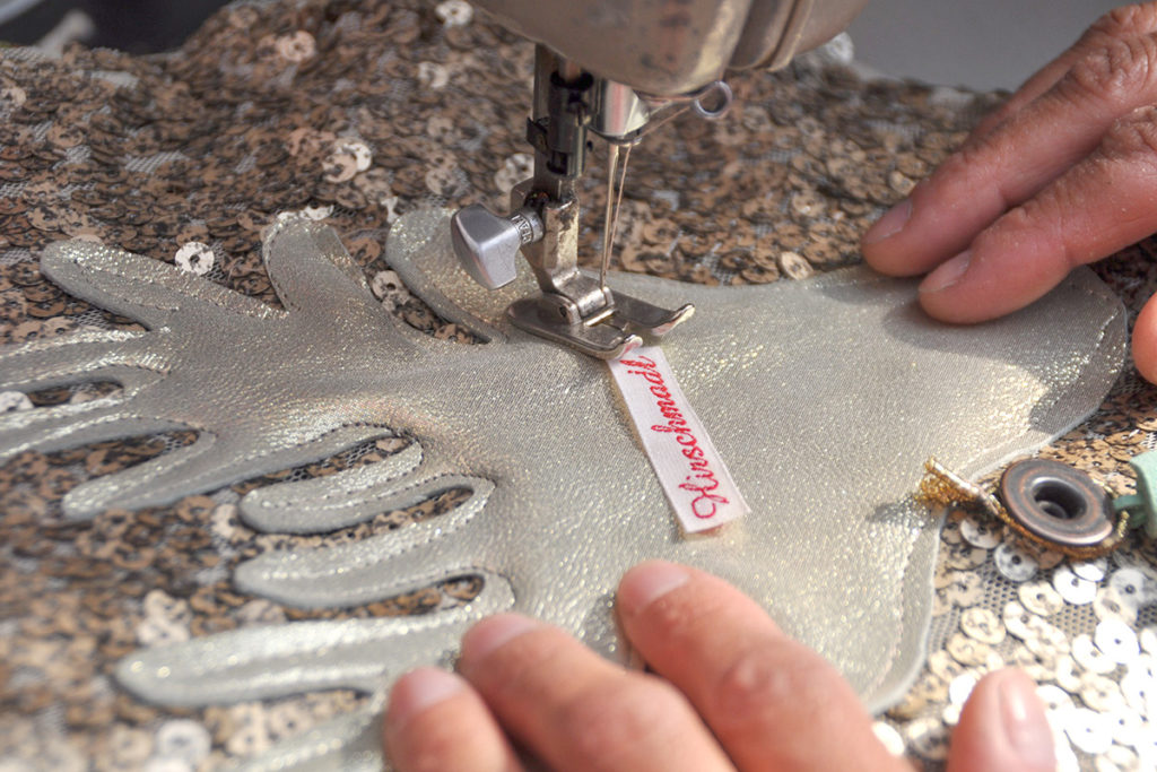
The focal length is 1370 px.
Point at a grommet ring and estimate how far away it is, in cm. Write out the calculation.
Position in the image: (1058, 503)
Edge pixels: (1002, 476), (1114, 531)
Size in the image = sqrt((1114 - 1002)**2 + (531 - 476)**2) = 125 px
True size ~ 2.2 cm
Distance from the camera = focal length * true size / size in the image = 1370 * 2.2 / 125 = 24.1 cm
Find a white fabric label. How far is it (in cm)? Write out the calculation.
Position in the image: (677, 443)
Edge pixels: (628, 353), (721, 525)
Size in the image = sqrt((721 - 628)**2 + (525 - 353)**2) = 196 px
True size ~ 3.4 cm
Distance from the camera = focal length * true size / size in the image = 1370 * 3.4 / 196 = 23.8 cm
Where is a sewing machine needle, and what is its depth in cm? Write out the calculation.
Position in the image: (612, 202)
Edge pixels: (603, 289), (619, 145)
Size in the image = sqrt((619 - 603)**2 + (289 - 145)**2) = 145 px
True size ~ 2.6 cm
Distance from the camera = focal length * true size / size in the image = 1370 * 2.6 / 145 = 24.6 cm
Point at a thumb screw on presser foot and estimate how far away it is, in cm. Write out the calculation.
Position in the image: (492, 242)
Edge pixels: (454, 253), (541, 225)
Size in the image = sqrt((541 - 454)**2 + (253 - 225)**2) = 91 px
True size ~ 1.6 cm
Distance from the camera = focal length * true size / size in the image = 1370 * 1.6 / 91 = 24.1 cm
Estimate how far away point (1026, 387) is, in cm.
26.2
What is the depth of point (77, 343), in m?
0.242
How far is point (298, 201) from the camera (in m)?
0.282
